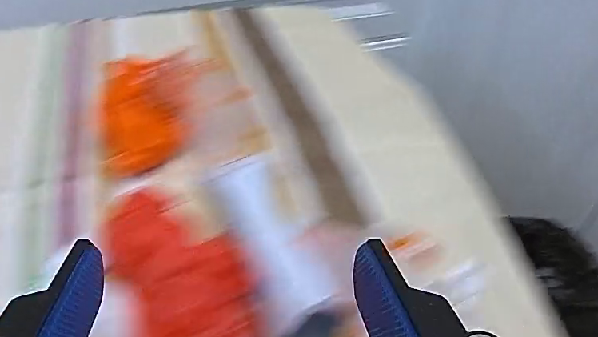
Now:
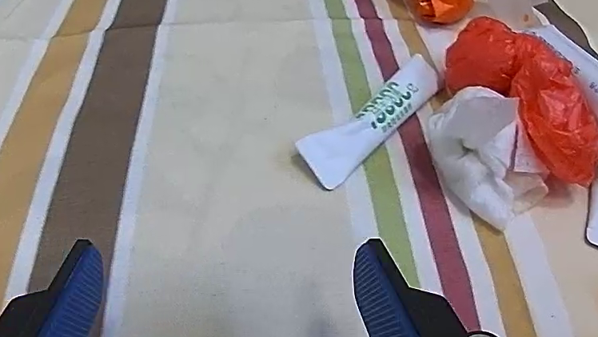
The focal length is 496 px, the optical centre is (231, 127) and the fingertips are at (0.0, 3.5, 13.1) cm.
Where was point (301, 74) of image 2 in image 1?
out of view
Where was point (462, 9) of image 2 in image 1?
[161, 154]
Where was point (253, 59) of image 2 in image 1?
out of view
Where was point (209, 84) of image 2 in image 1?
out of view
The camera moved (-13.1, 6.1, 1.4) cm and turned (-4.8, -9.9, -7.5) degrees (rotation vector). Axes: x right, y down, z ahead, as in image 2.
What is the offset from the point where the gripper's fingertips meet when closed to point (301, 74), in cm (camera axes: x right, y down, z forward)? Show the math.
In image 1: out of view, so can't triangulate
Depth by eye ≈ 24.2 cm
Right of the camera = (x - centre x) * depth / focal length = (301 - 231) * 24.2 / 496 = 3.4 cm
Down from the camera = (y - centre y) * depth / focal length = (74 - 127) * 24.2 / 496 = -2.6 cm
From the fingertips = (right, down, depth) - fingertips = (3.4, -2.6, 24.2) - (0.0, 3.5, 13.1) = (3.4, -6.1, 11.1) cm
Is that point where the fingertips would close? no
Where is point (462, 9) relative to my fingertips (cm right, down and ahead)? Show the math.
In image 1: (161, 154)
Lens distortion: too large to triangulate
Depth by eye ≈ 26.6 cm
Right of the camera ≈ 13.8 cm
Down from the camera ≈ -7.0 cm
From the fingertips = (right, down, depth) - fingertips = (13.8, -7.0, 26.6) - (0.0, 3.5, 13.1) = (13.8, -10.5, 13.5) cm
Is that point where the fingertips would close? no
